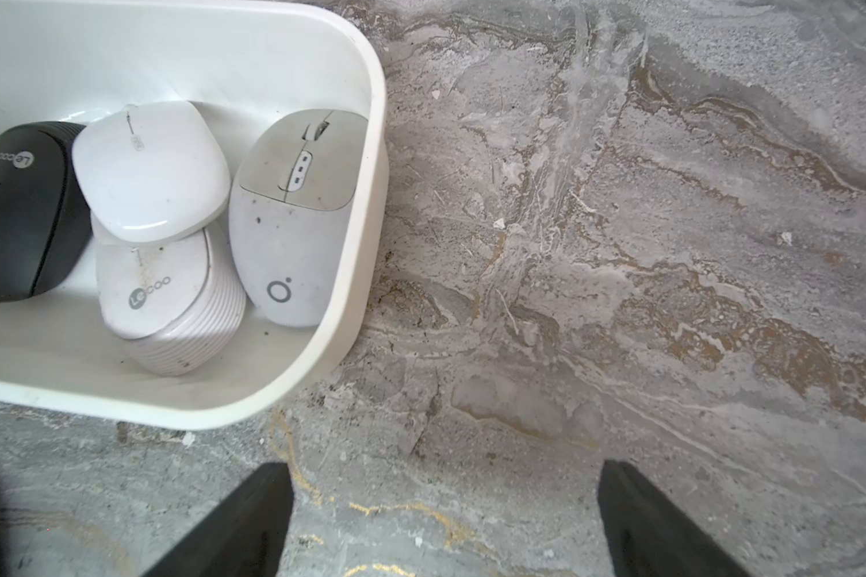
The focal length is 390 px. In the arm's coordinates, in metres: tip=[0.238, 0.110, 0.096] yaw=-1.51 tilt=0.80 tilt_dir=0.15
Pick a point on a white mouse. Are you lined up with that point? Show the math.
White mouse: at (295, 179)
Going straight down, the gripper lands at: (467, 446)
Offset right in the picture ≈ -0.077 m
Offset up in the picture ≈ 0.109 m
Picture right, in the arm's axes = (cos(yaw), sin(yaw)) = (cos(-1.51), sin(-1.51)) = (0.061, -0.998)
Picture up, in the arm's axes = (-sin(yaw), cos(yaw)) = (0.998, 0.061)
Move = offset right * picture right + offset up * picture up = -0.077 * (0.061, -0.998) + 0.109 * (0.998, 0.061) = (0.104, 0.083) m
New position = tip + move = (0.238, 0.110) + (0.104, 0.083) = (0.342, 0.193) m
Distance to move = sqrt(0.104^2 + 0.083^2) = 0.133 m
Lined up (within 0.02 m)? 0.133 >= 0.02, so no
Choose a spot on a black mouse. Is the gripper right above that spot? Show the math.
Black mouse: at (23, 234)
Going straight down, the gripper lands at: (467, 446)
Offset right in the picture ≈ -0.217 m
Offset up in the picture ≈ 0.089 m
Picture right, in the arm's axes = (cos(yaw), sin(yaw)) = (cos(-1.51), sin(-1.51)) = (0.061, -0.998)
Picture up, in the arm's axes = (-sin(yaw), cos(yaw)) = (0.998, 0.061)
Move = offset right * picture right + offset up * picture up = -0.217 * (0.061, -0.998) + 0.089 * (0.998, 0.061) = (0.076, 0.222) m
New position = tip + move = (0.238, 0.110) + (0.076, 0.222) = (0.314, 0.332) m
Distance to move = sqrt(0.076^2 + 0.222^2) = 0.235 m
Lined up (within 0.02 m)? 0.235 >= 0.02, so no
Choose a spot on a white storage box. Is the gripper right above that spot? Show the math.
White storage box: at (23, 57)
Going straight down, the gripper lands at: (467, 446)
Offset right in the picture ≈ -0.234 m
Offset up in the picture ≈ 0.180 m
Picture right, in the arm's axes = (cos(yaw), sin(yaw)) = (cos(-1.51), sin(-1.51)) = (0.061, -0.998)
Picture up, in the arm's axes = (-sin(yaw), cos(yaw)) = (0.998, 0.061)
Move = offset right * picture right + offset up * picture up = -0.234 * (0.061, -0.998) + 0.180 * (0.998, 0.061) = (0.165, 0.245) m
New position = tip + move = (0.238, 0.110) + (0.165, 0.245) = (0.403, 0.355) m
Distance to move = sqrt(0.165^2 + 0.245^2) = 0.295 m
Lined up (within 0.02 m)? 0.295 >= 0.02, so no
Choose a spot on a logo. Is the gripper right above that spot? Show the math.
Logo: at (23, 158)
Going straight down, the gripper lands at: (467, 446)
Offset right in the picture ≈ -0.226 m
Offset up in the picture ≈ 0.127 m
Picture right, in the arm's axes = (cos(yaw), sin(yaw)) = (cos(-1.51), sin(-1.51)) = (0.061, -0.998)
Picture up, in the arm's axes = (-sin(yaw), cos(yaw)) = (0.998, 0.061)
Move = offset right * picture right + offset up * picture up = -0.226 * (0.061, -0.998) + 0.127 * (0.998, 0.061) = (0.113, 0.233) m
New position = tip + move = (0.238, 0.110) + (0.113, 0.233) = (0.351, 0.343) m
Distance to move = sqrt(0.113^2 + 0.233^2) = 0.259 m
Lined up (within 0.02 m)? 0.259 >= 0.02, so no
